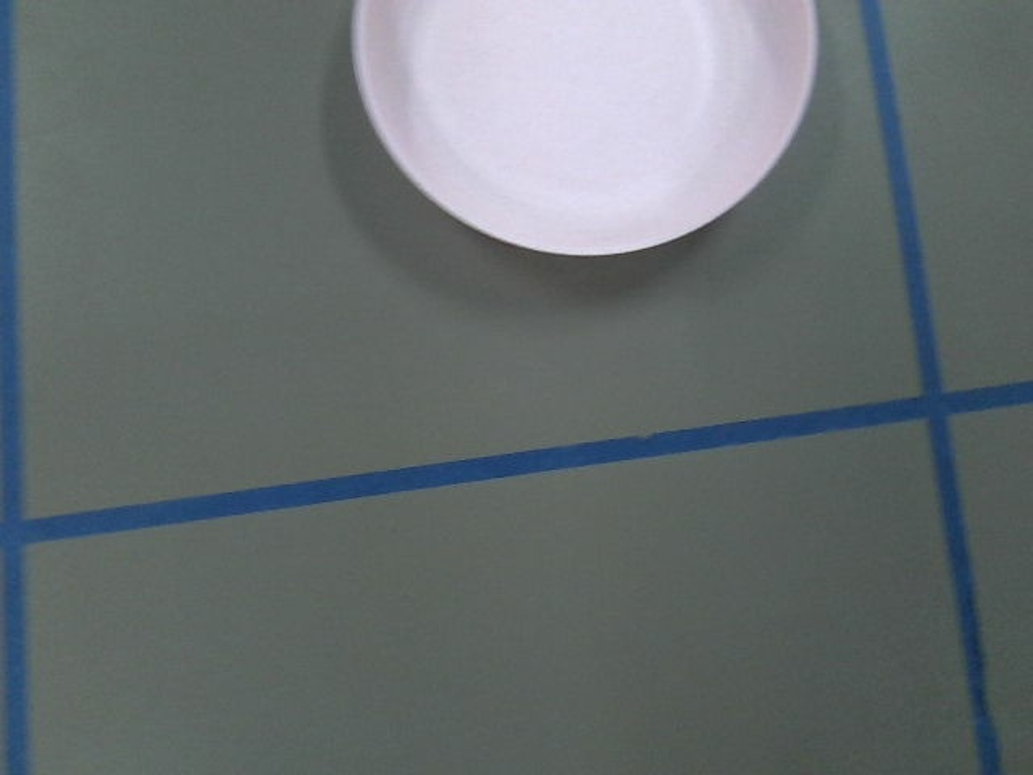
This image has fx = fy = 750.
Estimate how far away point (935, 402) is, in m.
0.34
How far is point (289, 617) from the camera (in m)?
0.32
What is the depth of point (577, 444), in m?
0.33
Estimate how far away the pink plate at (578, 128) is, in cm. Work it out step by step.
Physical size ≈ 18.1 cm
Edges: (375, 127), (796, 127)
Size in pixels = 796 - 375 = 421 px
Depth = focal length * physical size / size in pixels = 750 * 18.1 / 421 = 32.2 cm
